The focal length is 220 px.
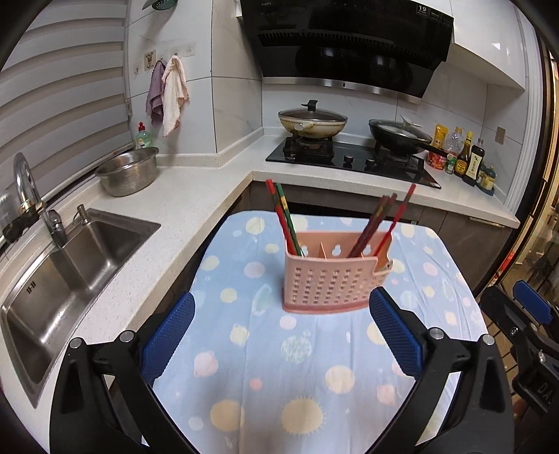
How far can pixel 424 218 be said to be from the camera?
708 millimetres

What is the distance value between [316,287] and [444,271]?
1.290ft

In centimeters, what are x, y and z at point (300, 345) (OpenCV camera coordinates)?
(3.4, 19.9, 31.8)

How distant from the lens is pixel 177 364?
0.891ft

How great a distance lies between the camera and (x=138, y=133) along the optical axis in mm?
709

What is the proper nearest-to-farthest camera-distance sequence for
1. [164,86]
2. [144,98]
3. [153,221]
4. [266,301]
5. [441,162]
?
[266,301] < [153,221] < [164,86] < [144,98] < [441,162]

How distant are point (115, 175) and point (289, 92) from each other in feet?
3.230

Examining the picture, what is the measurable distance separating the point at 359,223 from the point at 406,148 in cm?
50.3

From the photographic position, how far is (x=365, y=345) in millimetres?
312

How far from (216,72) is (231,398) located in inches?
35.35

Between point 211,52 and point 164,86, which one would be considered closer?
point 211,52

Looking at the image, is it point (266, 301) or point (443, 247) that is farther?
point (443, 247)

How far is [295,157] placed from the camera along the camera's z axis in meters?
0.854

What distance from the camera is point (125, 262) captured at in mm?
369

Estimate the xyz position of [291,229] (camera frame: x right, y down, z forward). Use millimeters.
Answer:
(17, 4, 323)

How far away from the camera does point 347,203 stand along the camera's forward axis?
0.752 meters

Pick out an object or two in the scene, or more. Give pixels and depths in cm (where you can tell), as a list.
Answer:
- steel bowl (128, 171): 57.0 cm
- blue spotted cloth (279, 366): 28.7 cm
- sink (66, 279)
- stove (349, 161): 80.1 cm
- pink perforated utensil holder (332, 279): 31.6 cm
- faucet (31, 195)

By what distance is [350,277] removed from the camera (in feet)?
1.026
